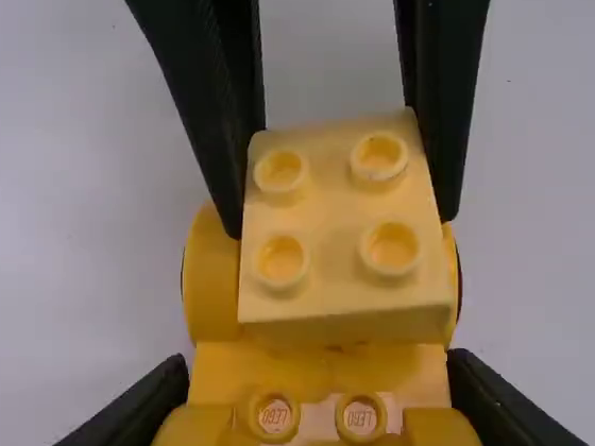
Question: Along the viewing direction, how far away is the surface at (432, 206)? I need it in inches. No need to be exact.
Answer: 3 in

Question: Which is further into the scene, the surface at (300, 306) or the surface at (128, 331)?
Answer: The surface at (128, 331)

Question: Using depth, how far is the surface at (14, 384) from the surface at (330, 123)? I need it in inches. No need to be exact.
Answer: 4 in

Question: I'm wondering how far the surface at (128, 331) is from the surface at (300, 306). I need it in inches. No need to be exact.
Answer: 3 in

